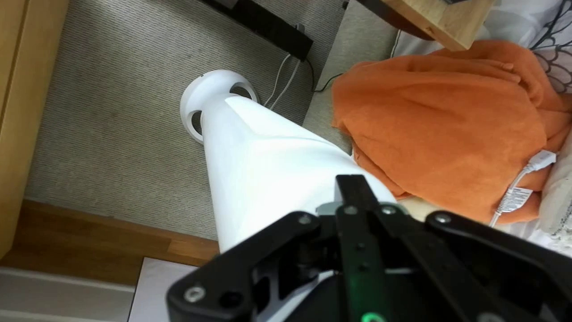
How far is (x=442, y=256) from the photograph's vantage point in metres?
0.093

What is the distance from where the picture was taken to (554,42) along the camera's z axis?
50.5 centimetres

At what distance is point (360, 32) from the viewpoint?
2.635ft

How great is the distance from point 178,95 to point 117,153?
26.1cm

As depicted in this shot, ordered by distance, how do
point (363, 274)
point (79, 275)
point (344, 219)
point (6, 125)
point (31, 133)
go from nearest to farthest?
1. point (363, 274)
2. point (344, 219)
3. point (6, 125)
4. point (31, 133)
5. point (79, 275)

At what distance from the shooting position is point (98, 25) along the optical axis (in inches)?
36.60

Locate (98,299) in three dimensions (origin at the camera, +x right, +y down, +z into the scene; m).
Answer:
(-0.607, 0.443, 1.056)

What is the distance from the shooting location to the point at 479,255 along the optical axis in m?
0.107

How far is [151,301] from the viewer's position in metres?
0.950

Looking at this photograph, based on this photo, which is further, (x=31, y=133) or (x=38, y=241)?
(x=38, y=241)

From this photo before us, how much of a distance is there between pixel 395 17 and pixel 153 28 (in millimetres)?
792

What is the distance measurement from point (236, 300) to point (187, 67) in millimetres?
1036

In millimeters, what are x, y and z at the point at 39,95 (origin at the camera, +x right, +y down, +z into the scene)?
(-644, -175, 854)

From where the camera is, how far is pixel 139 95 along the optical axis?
1.004 m

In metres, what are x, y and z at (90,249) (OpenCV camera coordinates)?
(-0.639, 0.284, 1.063)

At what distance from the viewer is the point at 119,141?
101.7 cm

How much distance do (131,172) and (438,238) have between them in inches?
43.13

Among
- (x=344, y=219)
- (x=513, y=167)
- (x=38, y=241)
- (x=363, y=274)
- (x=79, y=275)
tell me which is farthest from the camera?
(x=79, y=275)

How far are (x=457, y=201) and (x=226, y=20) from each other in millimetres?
839

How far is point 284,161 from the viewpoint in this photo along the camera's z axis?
23.6 cm

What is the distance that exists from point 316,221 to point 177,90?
3.308ft

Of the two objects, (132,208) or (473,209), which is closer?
(473,209)

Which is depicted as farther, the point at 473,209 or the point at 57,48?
the point at 57,48
